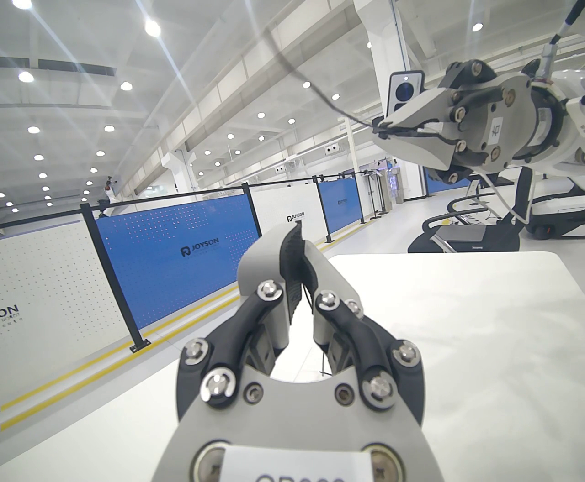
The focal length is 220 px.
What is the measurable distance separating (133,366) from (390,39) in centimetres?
482.0

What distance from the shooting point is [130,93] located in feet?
11.904

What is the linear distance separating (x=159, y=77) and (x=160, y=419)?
16.453 ft

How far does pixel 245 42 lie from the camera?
356.6 centimetres

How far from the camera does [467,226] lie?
1.065 meters

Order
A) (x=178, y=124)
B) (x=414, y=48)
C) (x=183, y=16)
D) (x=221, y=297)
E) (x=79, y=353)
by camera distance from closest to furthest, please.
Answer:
(x=79, y=353)
(x=221, y=297)
(x=183, y=16)
(x=414, y=48)
(x=178, y=124)

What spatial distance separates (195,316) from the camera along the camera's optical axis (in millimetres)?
2143

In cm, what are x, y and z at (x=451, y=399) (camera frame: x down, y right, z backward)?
(16.9, 16.4, -21.8)

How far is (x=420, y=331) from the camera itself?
1.082 feet

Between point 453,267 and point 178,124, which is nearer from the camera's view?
point 453,267

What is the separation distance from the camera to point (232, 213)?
2.550m

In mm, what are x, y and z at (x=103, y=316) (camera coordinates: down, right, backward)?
(587, -1507, -1631)

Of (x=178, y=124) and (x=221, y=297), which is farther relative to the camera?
(x=178, y=124)

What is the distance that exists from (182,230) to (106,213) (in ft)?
1.997

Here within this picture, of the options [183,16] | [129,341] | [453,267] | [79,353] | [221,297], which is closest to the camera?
[453,267]

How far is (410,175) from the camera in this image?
457.6 centimetres

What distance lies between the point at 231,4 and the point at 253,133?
276.0 centimetres

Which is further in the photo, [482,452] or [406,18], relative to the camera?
[406,18]

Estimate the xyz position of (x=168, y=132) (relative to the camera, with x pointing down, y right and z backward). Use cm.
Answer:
(-245.9, -287.9, -478.0)

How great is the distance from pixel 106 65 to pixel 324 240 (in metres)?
4.345

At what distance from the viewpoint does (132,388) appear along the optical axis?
1.169 ft

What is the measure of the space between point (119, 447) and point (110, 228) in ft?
6.322

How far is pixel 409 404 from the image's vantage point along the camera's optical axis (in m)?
0.058
